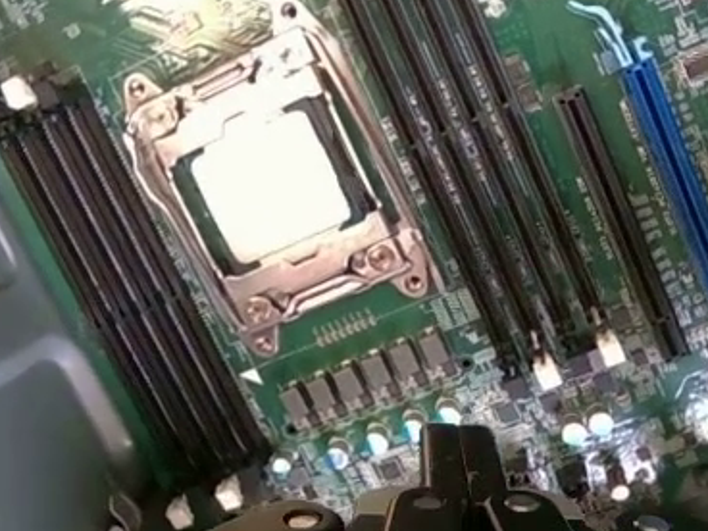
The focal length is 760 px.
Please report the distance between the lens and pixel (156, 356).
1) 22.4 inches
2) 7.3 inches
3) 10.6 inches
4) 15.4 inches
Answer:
3
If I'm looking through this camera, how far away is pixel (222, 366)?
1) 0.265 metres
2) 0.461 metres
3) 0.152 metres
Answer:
1
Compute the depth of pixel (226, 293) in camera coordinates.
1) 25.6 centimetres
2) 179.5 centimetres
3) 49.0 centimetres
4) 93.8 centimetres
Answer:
1
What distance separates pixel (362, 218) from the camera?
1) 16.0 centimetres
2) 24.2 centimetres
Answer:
2
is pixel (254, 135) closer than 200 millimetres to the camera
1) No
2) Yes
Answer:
1
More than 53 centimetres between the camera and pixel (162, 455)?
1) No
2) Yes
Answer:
1
